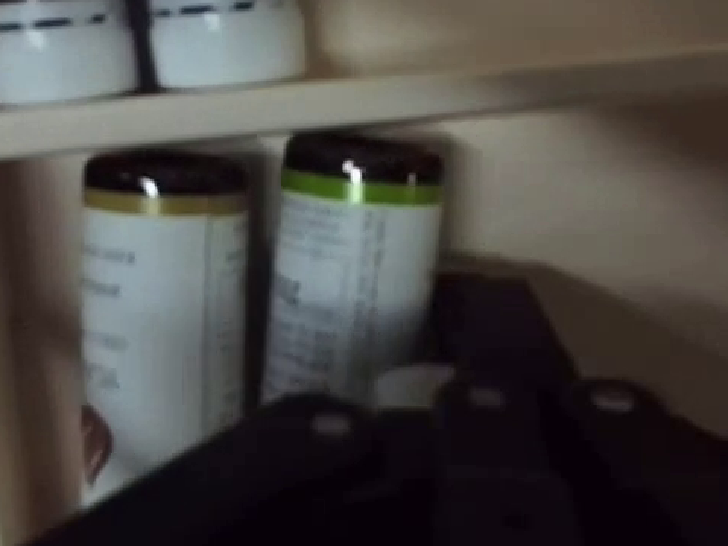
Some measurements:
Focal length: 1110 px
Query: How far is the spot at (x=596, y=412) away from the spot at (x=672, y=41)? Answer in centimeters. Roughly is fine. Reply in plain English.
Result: The estimated distance from the spot at (x=672, y=41) to the spot at (x=596, y=412) is 8 centimeters.
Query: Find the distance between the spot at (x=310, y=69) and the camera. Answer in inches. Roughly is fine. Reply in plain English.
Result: Seen from the camera, the spot at (x=310, y=69) lies at a depth of 7 inches.
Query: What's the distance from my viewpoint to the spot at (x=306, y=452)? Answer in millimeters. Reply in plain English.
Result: The camera sees the spot at (x=306, y=452) at a depth of 116 millimeters.
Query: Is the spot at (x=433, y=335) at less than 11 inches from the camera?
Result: yes
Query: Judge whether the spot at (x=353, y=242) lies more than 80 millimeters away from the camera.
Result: yes
